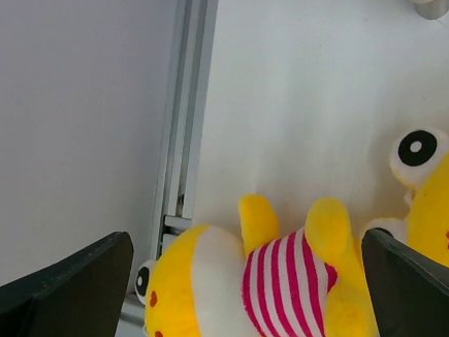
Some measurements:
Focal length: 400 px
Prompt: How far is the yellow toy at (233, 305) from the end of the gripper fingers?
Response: 13.9 centimeters.

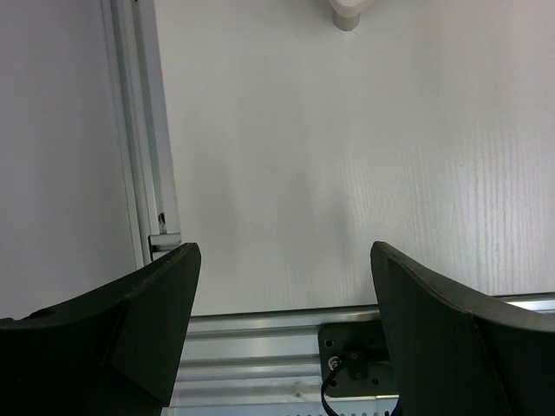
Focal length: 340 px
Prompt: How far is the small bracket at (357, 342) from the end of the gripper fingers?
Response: 22.0 centimeters.

